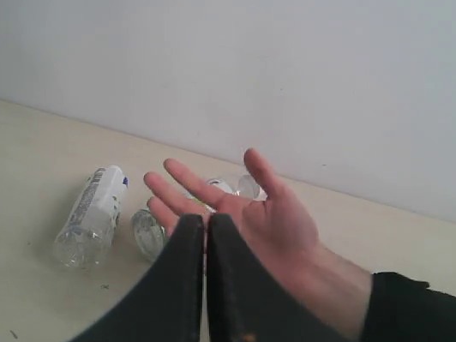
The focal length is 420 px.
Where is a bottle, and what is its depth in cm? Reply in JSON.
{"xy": [81, 246], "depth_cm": 50.9}
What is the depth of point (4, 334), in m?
0.437
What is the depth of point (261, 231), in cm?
32.1
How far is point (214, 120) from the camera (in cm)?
82.1
